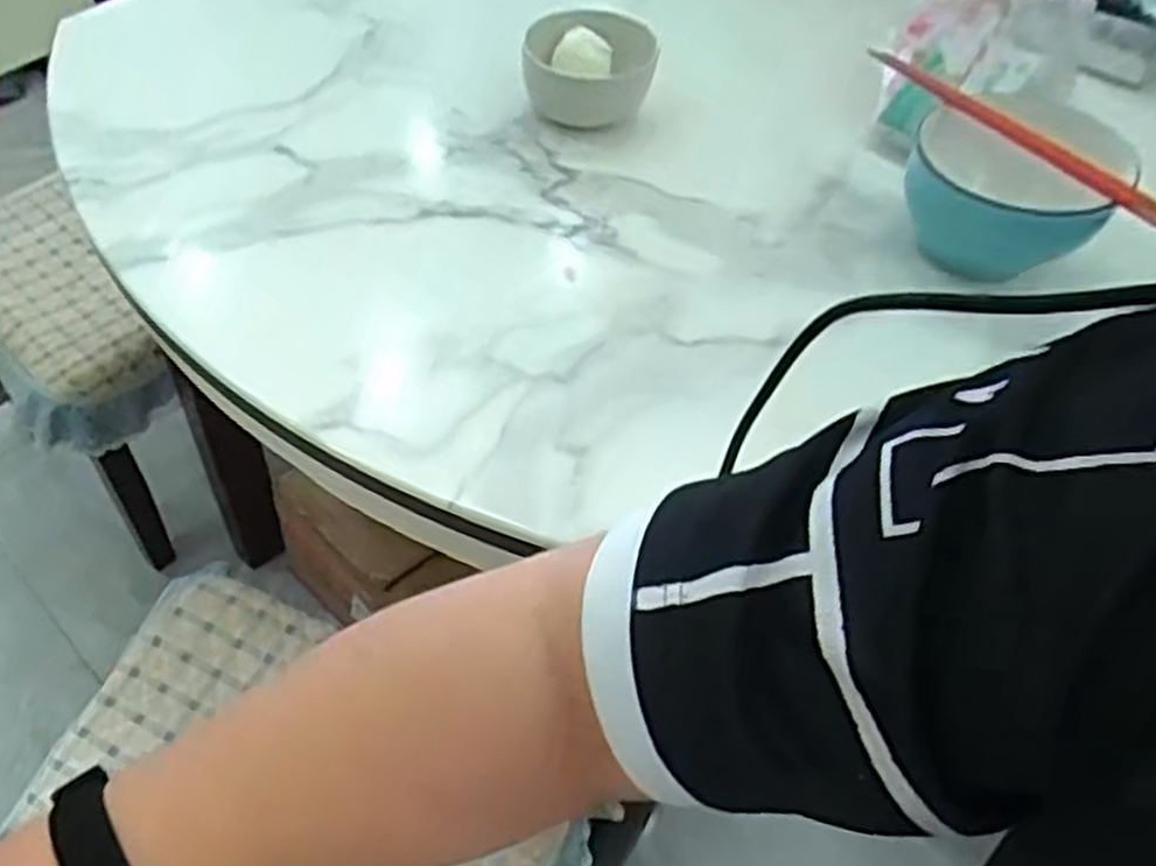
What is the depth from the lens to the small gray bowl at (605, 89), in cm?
76.9
